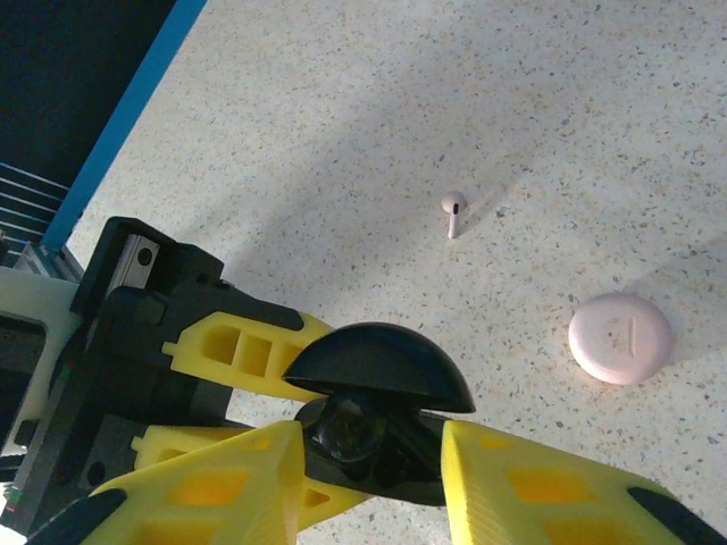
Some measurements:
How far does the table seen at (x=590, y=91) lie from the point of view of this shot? 28.9 centimetres
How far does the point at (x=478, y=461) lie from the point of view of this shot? 7.1 centimetres
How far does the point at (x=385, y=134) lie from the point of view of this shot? 36.0 centimetres
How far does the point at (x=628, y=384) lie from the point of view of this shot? 24.3 centimetres
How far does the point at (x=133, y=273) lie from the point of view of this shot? 15.0 centimetres
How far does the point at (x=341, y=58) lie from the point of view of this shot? 40.3 centimetres
